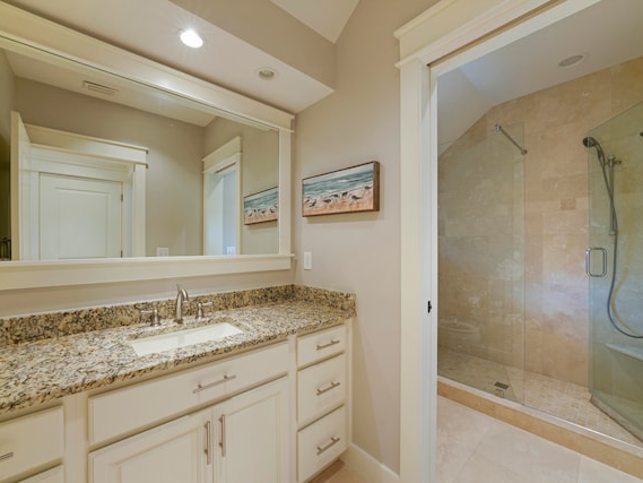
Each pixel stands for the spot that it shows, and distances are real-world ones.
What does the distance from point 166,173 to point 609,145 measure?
3.15 metres

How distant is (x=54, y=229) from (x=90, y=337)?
49 cm

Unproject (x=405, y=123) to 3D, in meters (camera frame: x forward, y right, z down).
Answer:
(1.39, 0.41, -0.57)

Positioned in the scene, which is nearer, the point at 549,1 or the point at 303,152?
the point at 549,1

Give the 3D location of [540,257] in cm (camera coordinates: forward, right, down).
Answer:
(255, 196, 14)

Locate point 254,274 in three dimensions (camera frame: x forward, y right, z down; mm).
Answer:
(1868, -435, 214)

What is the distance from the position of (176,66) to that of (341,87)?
92cm

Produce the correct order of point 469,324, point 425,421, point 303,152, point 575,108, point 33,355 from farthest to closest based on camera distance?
point 469,324 → point 575,108 → point 303,152 → point 425,421 → point 33,355

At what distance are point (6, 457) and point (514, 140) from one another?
3.54 m

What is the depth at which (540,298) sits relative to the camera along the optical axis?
8.39 ft

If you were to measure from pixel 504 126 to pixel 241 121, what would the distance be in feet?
7.94

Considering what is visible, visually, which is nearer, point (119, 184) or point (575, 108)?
point (119, 184)

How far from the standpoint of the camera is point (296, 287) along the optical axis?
2016mm

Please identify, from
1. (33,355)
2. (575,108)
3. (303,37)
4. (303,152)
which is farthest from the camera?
(575,108)

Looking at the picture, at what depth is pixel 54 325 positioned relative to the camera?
1204 mm

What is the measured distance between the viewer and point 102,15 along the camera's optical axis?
3.93 feet

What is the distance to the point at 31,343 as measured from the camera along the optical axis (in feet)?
3.71

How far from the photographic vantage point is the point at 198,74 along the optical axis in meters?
1.59

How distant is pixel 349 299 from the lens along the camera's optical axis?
1652mm

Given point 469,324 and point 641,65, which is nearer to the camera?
point 641,65

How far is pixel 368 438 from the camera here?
1579 mm

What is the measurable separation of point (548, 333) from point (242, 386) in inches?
106

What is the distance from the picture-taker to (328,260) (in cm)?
182
